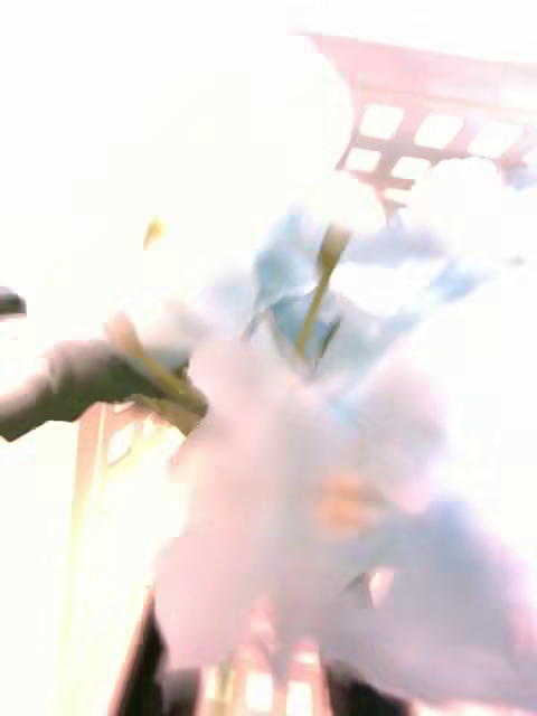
**How far away from the viewer does the spot at column 496, row 26 sit?**
0.244 meters

**Compared with the spot at column 463, row 152, is the spot at column 430, row 63 closer to the camera?**
yes

**Seen from the camera, which is farther off, the spot at column 380, row 59 or the spot at column 443, row 131?**
the spot at column 443, row 131

